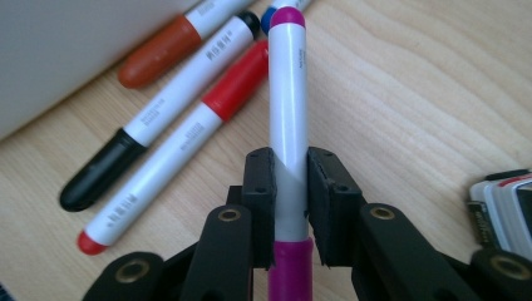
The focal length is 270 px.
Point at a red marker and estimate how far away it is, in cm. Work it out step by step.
Pixel: (223, 99)
Opposite edges: (167, 140), (188, 158)
Apparent size = √((188 - 167)² + (158 - 140)²) = 28 px
Real size ≈ 1.3 cm
Depth = focal length × real size / apparent size = 270 × 1.3 / 28 = 12.5 cm
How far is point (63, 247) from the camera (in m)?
0.135
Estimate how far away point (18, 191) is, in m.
0.141
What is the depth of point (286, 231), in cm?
9.4
